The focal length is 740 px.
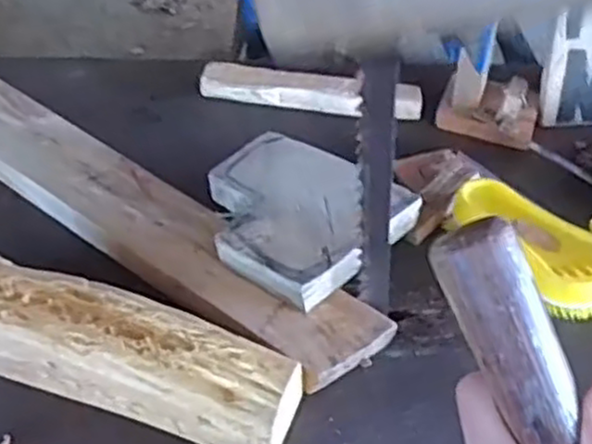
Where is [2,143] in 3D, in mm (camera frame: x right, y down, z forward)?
(-201, -54, 556)

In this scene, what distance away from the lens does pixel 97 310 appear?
415 mm

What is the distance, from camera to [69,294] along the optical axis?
42.3cm

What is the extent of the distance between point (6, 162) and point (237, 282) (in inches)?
8.02

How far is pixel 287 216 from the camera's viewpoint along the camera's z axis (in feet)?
1.502

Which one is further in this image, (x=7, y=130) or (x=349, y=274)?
(x=7, y=130)

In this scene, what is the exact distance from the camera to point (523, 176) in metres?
0.572

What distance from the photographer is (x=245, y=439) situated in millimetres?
373

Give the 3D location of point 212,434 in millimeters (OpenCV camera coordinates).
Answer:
(-41, 109, 383)

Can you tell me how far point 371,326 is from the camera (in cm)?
42.1

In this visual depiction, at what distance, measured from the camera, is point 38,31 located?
207.8cm

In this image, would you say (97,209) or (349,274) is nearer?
(349,274)

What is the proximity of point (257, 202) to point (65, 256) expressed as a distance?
5.33 inches

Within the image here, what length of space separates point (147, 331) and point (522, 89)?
1.252 ft

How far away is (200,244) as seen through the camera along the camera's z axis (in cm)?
47.2

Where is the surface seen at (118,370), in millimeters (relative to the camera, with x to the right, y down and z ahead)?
(-87, 74, 383)

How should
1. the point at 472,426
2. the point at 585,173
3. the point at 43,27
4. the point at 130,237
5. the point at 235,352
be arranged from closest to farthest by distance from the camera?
the point at 472,426 < the point at 235,352 < the point at 130,237 < the point at 585,173 < the point at 43,27

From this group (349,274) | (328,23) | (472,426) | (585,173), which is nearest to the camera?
(328,23)

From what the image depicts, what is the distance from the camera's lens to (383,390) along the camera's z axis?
1.361 feet

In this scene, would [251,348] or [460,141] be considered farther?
[460,141]

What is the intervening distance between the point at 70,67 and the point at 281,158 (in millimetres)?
250

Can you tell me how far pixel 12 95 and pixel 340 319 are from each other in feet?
1.061

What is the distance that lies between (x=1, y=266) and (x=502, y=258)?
0.307 m
